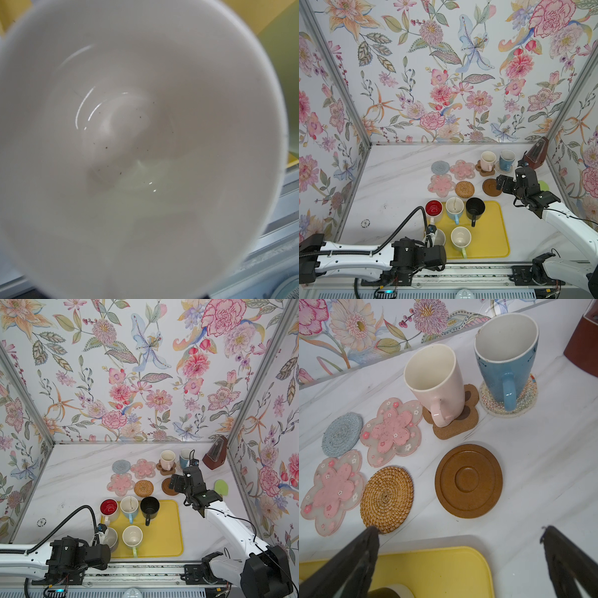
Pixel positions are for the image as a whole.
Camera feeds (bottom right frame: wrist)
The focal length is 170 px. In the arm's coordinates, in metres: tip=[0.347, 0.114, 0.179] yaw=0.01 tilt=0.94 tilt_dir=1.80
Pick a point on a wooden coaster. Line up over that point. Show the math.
Wooden coaster: at (468, 480)
Going straight down, the gripper lands at: (490, 528)
Gap right in the image ≈ -0.027 m
Gap up in the image ≈ 0.066 m
Image right, in the arm's axes = (cos(yaw), sin(yaw)) = (cos(0.01), sin(0.01)) = (1.000, 0.010)
Image up, in the arm's axes = (-sin(yaw), cos(yaw)) = (-0.010, 1.000)
Move = gap right · image right + gap up · image up = -0.027 · (1.000, 0.010) + 0.066 · (-0.010, 1.000) = (-0.028, 0.066) m
New position = tip + move = (0.347, 0.114) + (-0.028, 0.066) = (0.319, 0.180) m
Length of the move = √((-0.028)² + 0.066²) = 0.072 m
Lined up already (within 0.02 m)? 0.072 ≥ 0.02, so no
